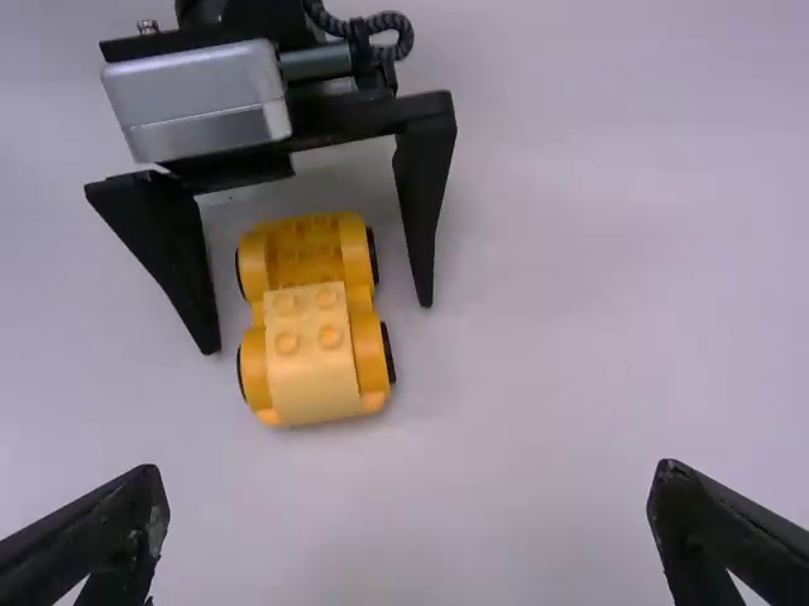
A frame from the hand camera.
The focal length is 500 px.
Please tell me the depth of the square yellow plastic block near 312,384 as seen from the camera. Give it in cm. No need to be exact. 18 centimeters or so.
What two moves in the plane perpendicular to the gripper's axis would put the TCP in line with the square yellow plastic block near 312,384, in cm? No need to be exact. The gripper should go 4 centimeters to the left and 3 centimeters down.
